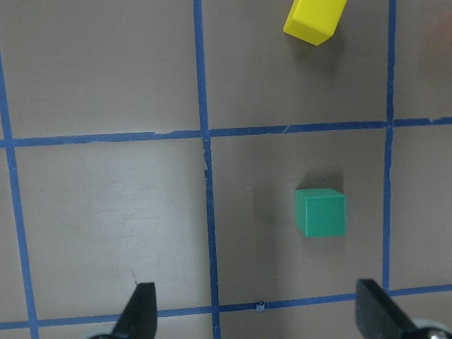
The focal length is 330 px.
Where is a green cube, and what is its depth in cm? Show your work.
Location: (321, 211)
Edges: (294, 212), (346, 212)
Apparent size = 346 − 294 = 52 px
True size ≈ 6.4 cm
Distance from the camera = focal length × true size / apparent size = 330 × 6.4 / 52 = 40.6 cm
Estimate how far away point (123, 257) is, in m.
0.428
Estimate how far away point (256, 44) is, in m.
0.404
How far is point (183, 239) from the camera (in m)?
0.431
